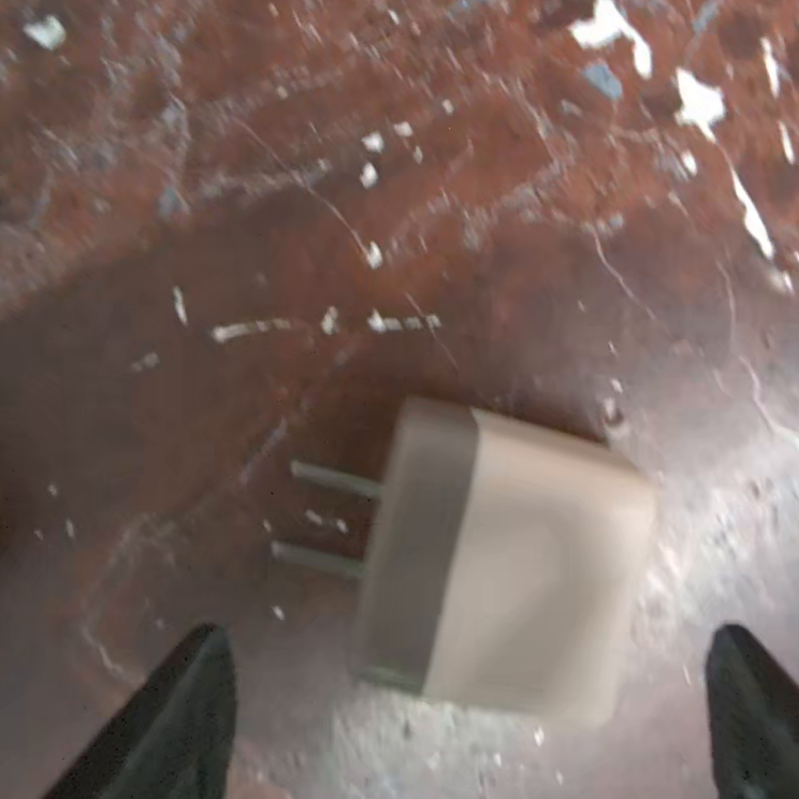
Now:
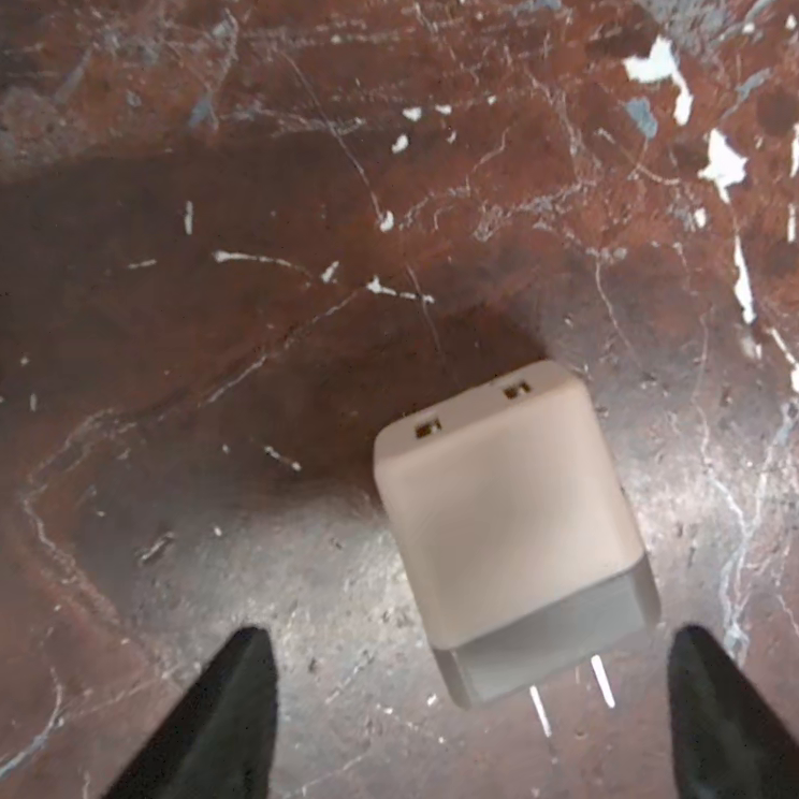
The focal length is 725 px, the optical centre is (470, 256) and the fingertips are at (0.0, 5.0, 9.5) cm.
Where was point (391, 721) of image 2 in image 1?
[502, 769]
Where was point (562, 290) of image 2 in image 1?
[566, 275]
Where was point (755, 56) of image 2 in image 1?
out of view
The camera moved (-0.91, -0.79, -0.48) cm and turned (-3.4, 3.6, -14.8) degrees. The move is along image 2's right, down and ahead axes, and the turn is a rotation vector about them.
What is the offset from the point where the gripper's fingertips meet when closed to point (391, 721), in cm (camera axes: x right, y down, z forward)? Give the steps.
Same point in image 1: (502, 769)
Lens distortion: small, but non-square pixels can throw off triangulation
Estimated depth ≈ 15.1 cm
Right of the camera ≈ -1.7 cm
Down from the camera ≈ 9.1 cm
From the fingertips = (right, down, depth) - fingertips = (-1.7, 9.1, 15.1) - (0.0, 5.0, 9.5) = (-1.7, 4.1, 5.6) cm
Would closing now pinch that exact spot? no
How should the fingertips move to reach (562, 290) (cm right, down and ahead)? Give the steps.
Same point in image 1: (566, 275)
Lens distortion: small
Corrected for the turn = (566, 275) rotated by (3.4, -3.6, 14.8) degrees = (518, 250)
Disparity in x = 518 - 562 = -44 px
Pixels from centre = 518 - 470 = 48 px
Depth = (focal length * move right - pixels from centre * move ahead) / disparity = (725 * (-0.91) - 48 * (-0.48)) / (-44) = (-659.75 - (-23.04)) / (-44) = -636.71 / (-44) = 14.5 cm
Right of the camera = (x - centre x) * depth / focal length = (562 - 470) * 14.5 / 725 = 1.8 cm
Down from the camera = (y - centre y) * depth / focal length = (290 - 256) * 14.5 / 725 = 0.7 cm
From the fingertips = (right, down, depth) - fingertips = (1.8, 0.7, 14.5) - (0.0, 5.0, 9.5) = (1.8, -4.3, 5.0) cm
Would closing now pinch that exact spot? no
